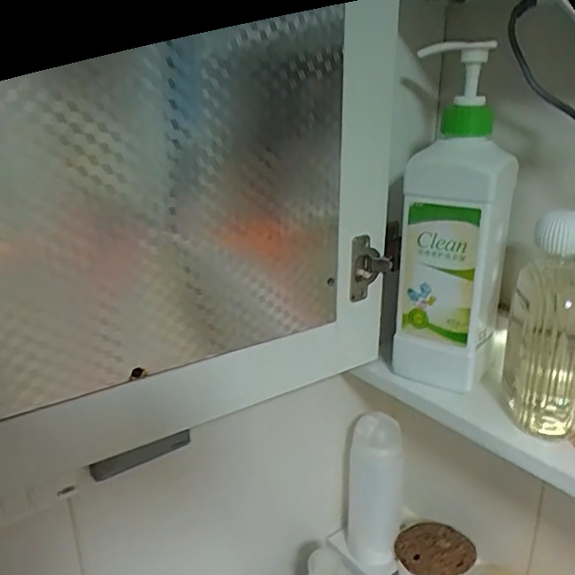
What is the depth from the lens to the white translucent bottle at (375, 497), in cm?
59.4
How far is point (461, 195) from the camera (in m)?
0.424
